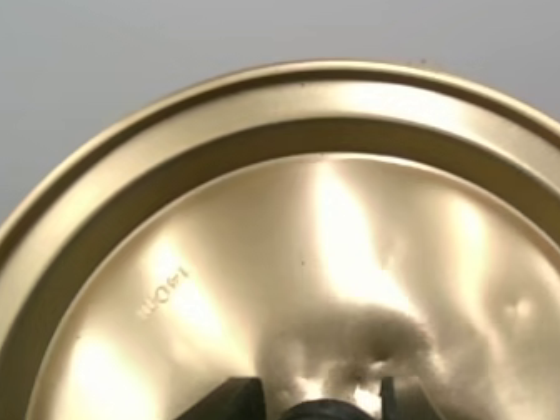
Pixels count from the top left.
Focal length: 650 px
**How far does the camera sit from the spot at pixel <417, 162> in centimeters?**
14.9 cm

**what depth is the spot at pixel <65, 347> at
(in centimeters)**
15.6 cm

**Check which of the spot at pixel <255, 129> and the spot at pixel <514, 59> is farther from the camera.**
the spot at pixel <514, 59>

**how far is the spot at pixel <40, 304> from the spot at pixel <255, 129> in real life
(in centimeters)**
6.2 cm

**Find the distance between the spot at pixel <14, 307> and the camera. (in centimeters)**
15.1 cm

